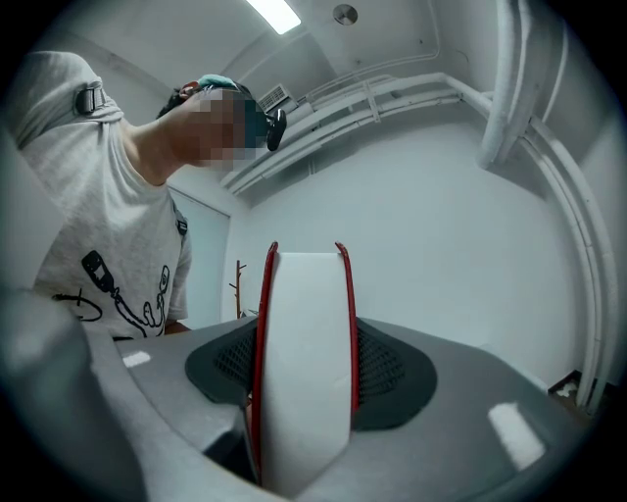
Query: For this image, is pixel column 228, row 291 less than 10 ft away from the camera?
Result: yep
Query: Pixel column 313, row 172 is how far from the camera? Measure in feet. A rough figure will do.
Result: 6 ft
Query: What is the depth value of pixel column 406, row 169? Measure in feet. A rough figure will do.
Result: 4 ft
Query: Straight-line distance, pixel column 313, row 172 to pixel column 228, row 291? Measure in feet. A rough figure will do.
Result: 6 ft
Query: Could you estimate how far pixel column 385, row 165 is from the camera? Measure in feet. A rough figure will do.
Result: 4 ft
Query: Tell me which of pixel column 194, row 186 and pixel column 275, row 165 sits nearer to the lens.
Result: pixel column 194, row 186
Query: Estimate depth: pixel column 196, row 324. Measure in feet. A rough figure will do.
Result: 4 ft
